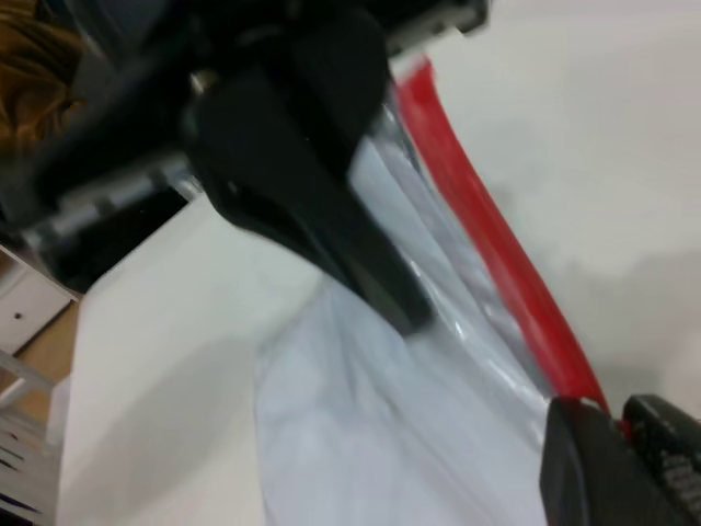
pixel (101, 482) distance from viewpoint ... 17.2 inches.
pixel (677, 178) to pixel (101, 482) dist ... 15.0 inches.
real distance pixel (486, 119) to pixel (168, 442) ... 11.1 inches.
far object pixel (486, 119) vs pixel (677, 178) ... Pixel (486, 119).
3D dist pixel (95, 471) to pixel (275, 375) ... 6.1 inches.
proximity winner pixel (168, 442) vs pixel (351, 372) ... Pixel (351, 372).
